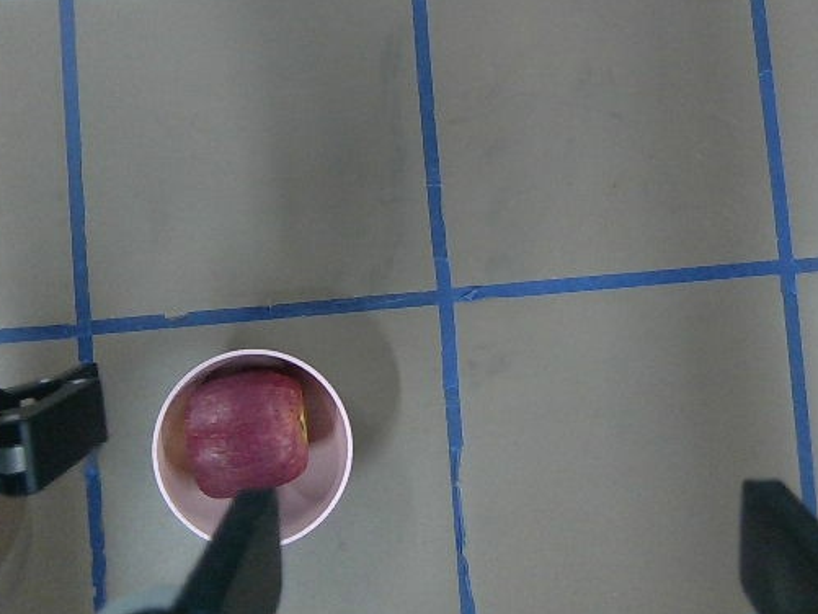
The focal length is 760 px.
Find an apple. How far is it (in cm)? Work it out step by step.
Location: (244, 415)
Opposite edges: (187, 439), (305, 425)
Size in pixels = sqrt((305 - 187)^2 + (439 - 425)^2) = 119 px
Physical size: about 6.9 cm
Depth = focal length * physical size / size in pixels = 760 * 6.9 / 119 = 44.1 cm
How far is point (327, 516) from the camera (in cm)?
50.9
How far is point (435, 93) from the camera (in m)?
0.522
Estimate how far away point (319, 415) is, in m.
0.493
